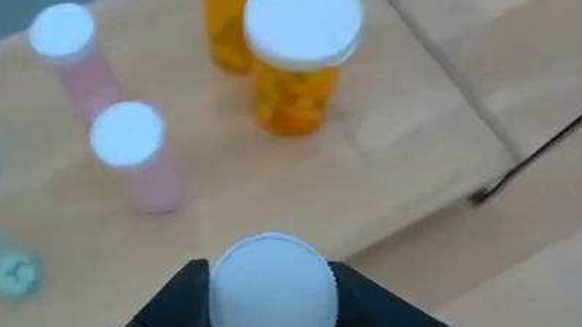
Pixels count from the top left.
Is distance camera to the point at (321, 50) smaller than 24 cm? Yes.
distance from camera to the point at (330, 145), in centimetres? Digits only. 24.6
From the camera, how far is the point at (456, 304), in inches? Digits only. 10.4
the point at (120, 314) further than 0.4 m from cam No.
